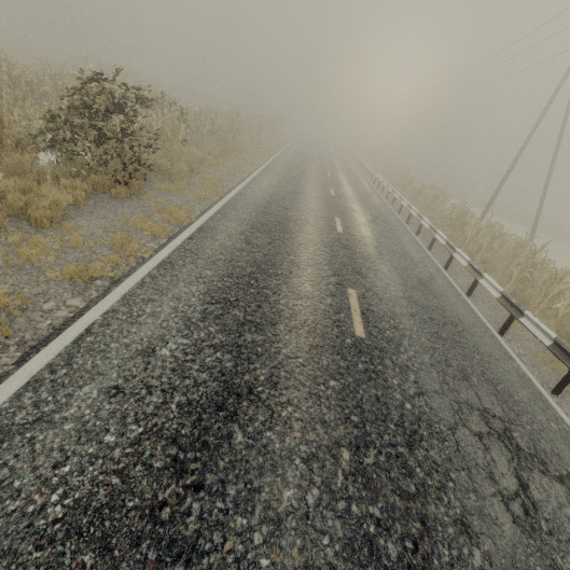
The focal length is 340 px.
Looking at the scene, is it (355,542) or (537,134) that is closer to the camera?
(355,542)

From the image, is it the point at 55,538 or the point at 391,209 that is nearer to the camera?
the point at 55,538

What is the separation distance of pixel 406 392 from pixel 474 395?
130 centimetres

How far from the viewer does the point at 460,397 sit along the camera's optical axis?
15.9ft

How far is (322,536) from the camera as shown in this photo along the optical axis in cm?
265

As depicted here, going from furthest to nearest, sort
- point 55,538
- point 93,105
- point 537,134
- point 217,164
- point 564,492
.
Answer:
point 537,134 > point 217,164 > point 93,105 > point 564,492 > point 55,538

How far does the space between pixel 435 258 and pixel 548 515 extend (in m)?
10.2

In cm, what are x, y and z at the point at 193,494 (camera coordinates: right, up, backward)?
(-72, -165, -272)

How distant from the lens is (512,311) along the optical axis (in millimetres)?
7380

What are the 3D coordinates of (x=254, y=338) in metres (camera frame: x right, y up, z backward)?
(-0.40, -0.74, -4.72)

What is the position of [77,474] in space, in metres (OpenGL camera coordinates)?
(-1.57, -1.44, -2.68)

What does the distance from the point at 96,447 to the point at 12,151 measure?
26.4 feet

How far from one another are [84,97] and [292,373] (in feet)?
25.5

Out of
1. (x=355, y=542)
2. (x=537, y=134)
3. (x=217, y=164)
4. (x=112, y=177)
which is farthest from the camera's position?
(x=537, y=134)

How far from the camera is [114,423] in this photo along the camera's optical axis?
3127 millimetres

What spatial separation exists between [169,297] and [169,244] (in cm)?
204

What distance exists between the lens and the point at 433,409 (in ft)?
14.4

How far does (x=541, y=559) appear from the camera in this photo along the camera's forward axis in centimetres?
294

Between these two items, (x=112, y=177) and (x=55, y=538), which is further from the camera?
(x=112, y=177)

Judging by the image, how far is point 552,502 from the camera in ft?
11.8

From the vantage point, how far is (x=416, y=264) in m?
10.4
